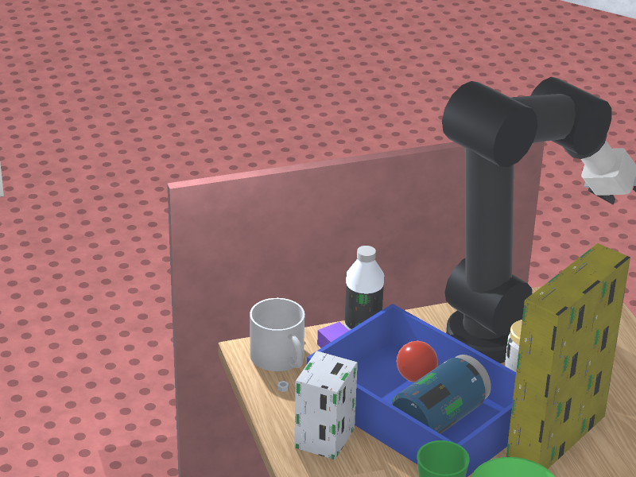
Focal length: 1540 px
<question>Find the depth of the jar at (x=446, y=393). Tell me briefly.</question>
<answer>Somewhere near 2.30 m.</answer>
<question>Straight-line distance, the jar at (x=446, y=393) to pixel (x=44, y=308)? Tell me briefly.</question>
<answer>Around 1.79 m.</answer>
<question>depth of the bottle at (x=363, y=288)
Tell me briefly.</question>
<answer>Somewhere near 2.48 m.</answer>
<question>which one is more distant pixel (x=280, y=354) or pixel (x=523, y=48)
Answer in a sentence.</question>
<answer>Pixel (x=523, y=48) is the farther one.</answer>
<question>Please tell me whether the box at (x=567, y=356) or pixel (x=13, y=205) is farther from the camera. Answer in a sentence.</question>
<answer>The more distant is pixel (x=13, y=205).</answer>
